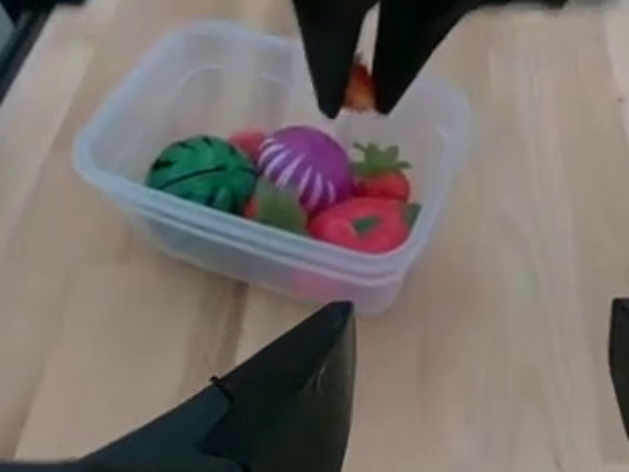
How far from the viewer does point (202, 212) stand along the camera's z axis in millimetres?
298

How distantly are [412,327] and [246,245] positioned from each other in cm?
10.3

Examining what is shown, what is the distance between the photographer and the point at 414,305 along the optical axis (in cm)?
35.0

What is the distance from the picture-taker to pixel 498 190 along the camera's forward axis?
39.0 cm

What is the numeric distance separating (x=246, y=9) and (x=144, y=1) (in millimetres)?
77

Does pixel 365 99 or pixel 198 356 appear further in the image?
pixel 198 356

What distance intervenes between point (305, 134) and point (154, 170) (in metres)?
0.081

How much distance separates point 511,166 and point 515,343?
122 millimetres

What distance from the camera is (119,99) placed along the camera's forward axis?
0.331 metres

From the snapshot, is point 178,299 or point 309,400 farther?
point 178,299

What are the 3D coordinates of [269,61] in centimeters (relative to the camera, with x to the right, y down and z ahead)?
(-2.4, -9.6, 36.5)

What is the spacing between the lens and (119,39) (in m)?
0.481

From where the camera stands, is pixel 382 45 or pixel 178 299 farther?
pixel 178 299

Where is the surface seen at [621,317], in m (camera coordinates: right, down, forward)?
(0.047, 0.013, 0.094)

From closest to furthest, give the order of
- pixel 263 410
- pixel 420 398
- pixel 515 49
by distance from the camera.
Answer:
pixel 263 410
pixel 420 398
pixel 515 49

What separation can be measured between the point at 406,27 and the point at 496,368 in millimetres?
175

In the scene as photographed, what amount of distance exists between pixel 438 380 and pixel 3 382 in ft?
0.693

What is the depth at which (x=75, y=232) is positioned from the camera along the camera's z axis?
0.391 m

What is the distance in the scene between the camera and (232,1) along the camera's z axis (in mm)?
502

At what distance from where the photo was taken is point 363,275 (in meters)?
0.281

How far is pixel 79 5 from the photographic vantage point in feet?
1.652

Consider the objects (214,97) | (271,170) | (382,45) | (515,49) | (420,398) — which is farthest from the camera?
(515,49)

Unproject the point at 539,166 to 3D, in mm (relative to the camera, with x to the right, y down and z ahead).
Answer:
(143, -44, 398)
